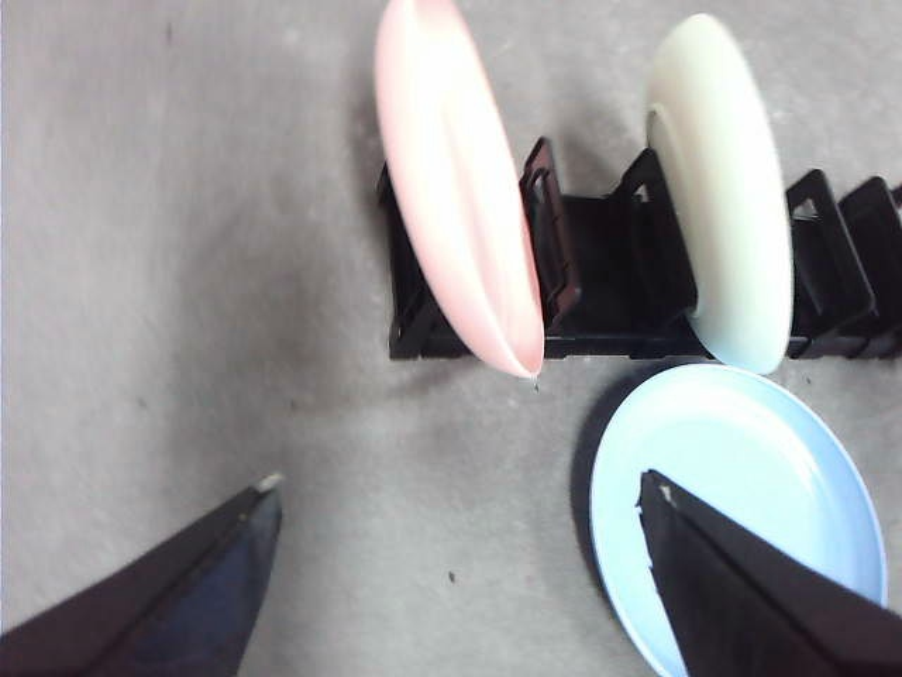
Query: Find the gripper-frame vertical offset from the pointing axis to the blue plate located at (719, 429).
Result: Down 5.2 inches.
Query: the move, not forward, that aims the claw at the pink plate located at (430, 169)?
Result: Left 0.5 inches, then up 1.8 inches.
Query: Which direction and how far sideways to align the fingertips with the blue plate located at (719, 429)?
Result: Right 6.6 inches.
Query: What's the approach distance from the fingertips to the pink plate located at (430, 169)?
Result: About 5.8 inches.
